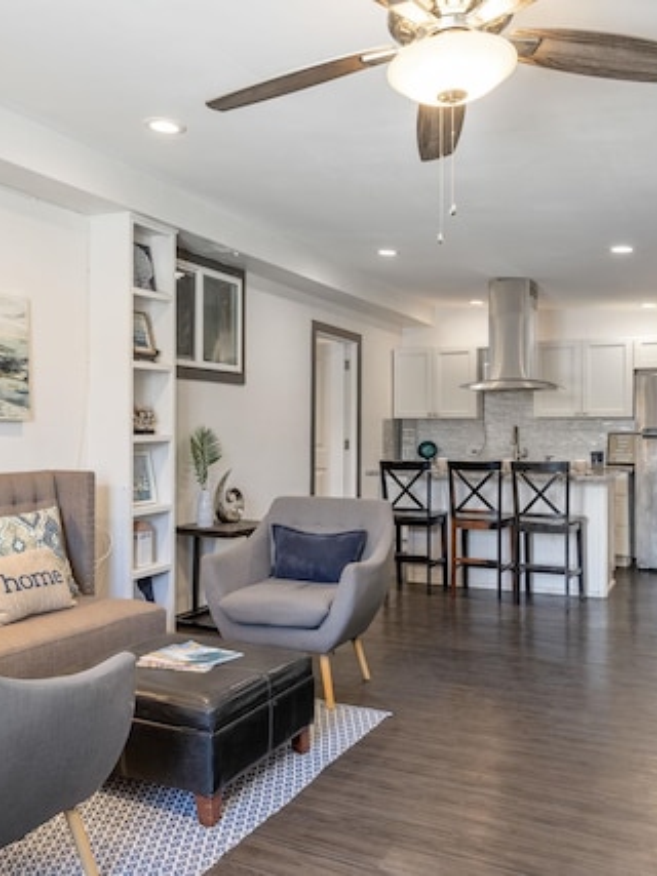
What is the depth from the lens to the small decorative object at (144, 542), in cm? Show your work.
Opposite edges: (145, 520), (144, 568)
True size parallel to the image plane: about 26.5 cm
Apparent size = sqrt((145 - 144)^2 + (568 - 520)^2) = 48 px
Focal length: about 800 px
Depth = focal length * true size / apparent size = 800 * 26.5 / 48 = 441.7 cm
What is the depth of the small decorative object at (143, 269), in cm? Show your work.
Opposite edges: (144, 244), (145, 289)
True size parallel to the image plane: about 25.6 cm
Apparent size = sqrt((145 - 144)^2 + (289 - 244)^2) = 45 px
Depth = focal length * true size / apparent size = 800 * 25.6 / 45 = 455.1 cm
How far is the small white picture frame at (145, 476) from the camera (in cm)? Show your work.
Opposite edges: (145, 448), (145, 504)
True size parallel to the image plane: about 31.8 cm
Apparent size = 504 - 448 = 56 px
Depth = focal length * true size / apparent size = 800 * 31.8 / 56 = 454.3 cm
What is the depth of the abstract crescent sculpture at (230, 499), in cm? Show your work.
Opposite edges: (228, 469), (228, 524)
True size parallel to the image plane: about 36.6 cm
Apparent size = 524 - 469 = 55 px
Depth = focal length * true size / apparent size = 800 * 36.6 / 55 = 532.4 cm
